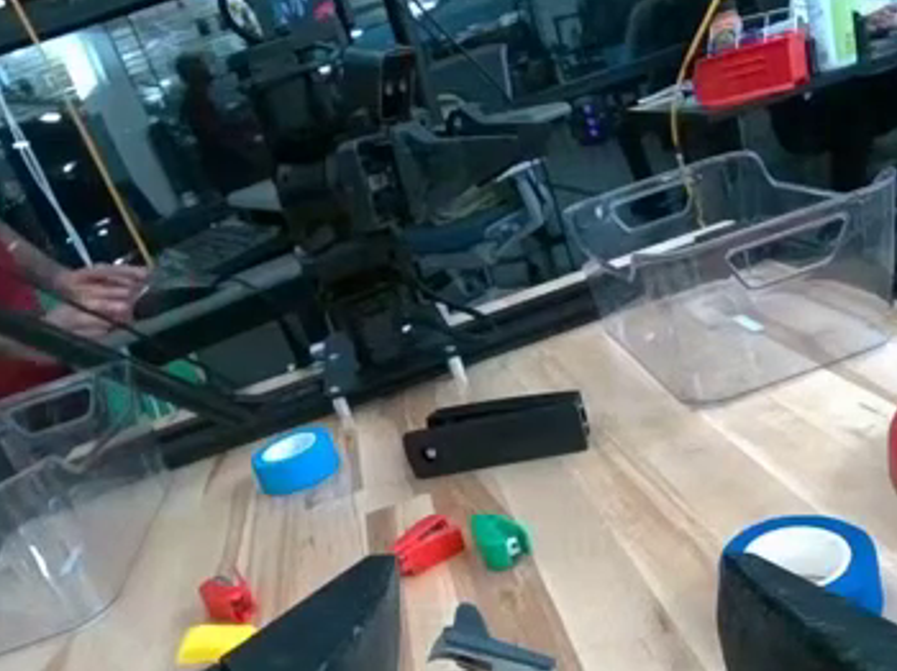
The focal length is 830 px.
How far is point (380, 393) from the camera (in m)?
0.742
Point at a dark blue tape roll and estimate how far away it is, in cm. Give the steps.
Pixel: (821, 557)
Opposite edges: (756, 524), (879, 576)
Apparent size = sqrt((879 - 756)**2 + (576 - 524)**2) = 134 px
Physical size ~ 5.4 cm
Depth = focal length * physical size / apparent size = 830 * 5.4 / 134 = 33.4 cm
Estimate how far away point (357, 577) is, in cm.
9.7
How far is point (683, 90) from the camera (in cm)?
254.5
